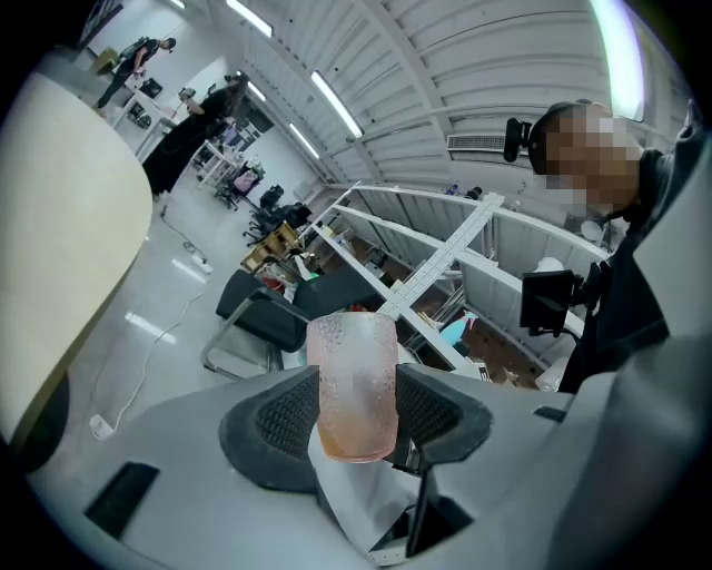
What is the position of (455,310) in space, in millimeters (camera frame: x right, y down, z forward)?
(786, 212, 1226)

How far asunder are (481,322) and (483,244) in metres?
0.636

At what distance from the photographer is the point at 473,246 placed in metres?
1.333

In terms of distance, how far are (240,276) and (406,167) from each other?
3126mm

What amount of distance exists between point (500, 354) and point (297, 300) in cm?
149.8

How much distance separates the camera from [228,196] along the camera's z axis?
295.0 centimetres

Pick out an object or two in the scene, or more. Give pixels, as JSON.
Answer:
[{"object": "orange tint", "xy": [354, 429]}, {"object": "cup", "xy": [354, 367]}]

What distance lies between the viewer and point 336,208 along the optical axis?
7.345ft

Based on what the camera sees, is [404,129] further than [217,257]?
Yes

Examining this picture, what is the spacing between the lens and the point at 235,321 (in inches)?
26.42

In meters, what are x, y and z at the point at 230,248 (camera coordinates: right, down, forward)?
(-1.707, -0.470, 1.937)

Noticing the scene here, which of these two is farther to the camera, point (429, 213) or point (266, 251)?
point (266, 251)

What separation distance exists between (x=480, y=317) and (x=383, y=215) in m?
1.943

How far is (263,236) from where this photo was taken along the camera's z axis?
2823mm

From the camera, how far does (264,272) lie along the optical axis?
50.46 inches

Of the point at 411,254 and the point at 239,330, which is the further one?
the point at 411,254

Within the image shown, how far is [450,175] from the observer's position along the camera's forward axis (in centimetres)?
203.8

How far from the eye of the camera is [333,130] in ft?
10.135
